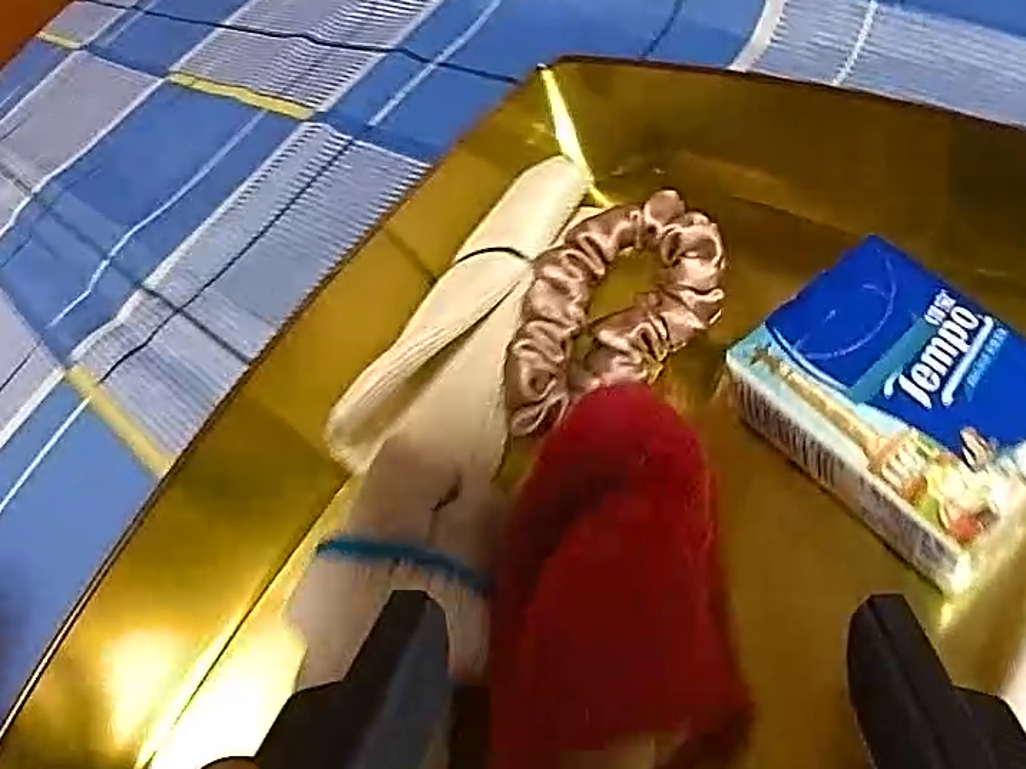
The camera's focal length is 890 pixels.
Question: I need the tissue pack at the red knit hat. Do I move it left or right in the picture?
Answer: Left

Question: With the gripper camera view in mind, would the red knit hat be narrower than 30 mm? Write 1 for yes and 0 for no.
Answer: 0

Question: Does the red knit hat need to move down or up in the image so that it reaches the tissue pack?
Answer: Up

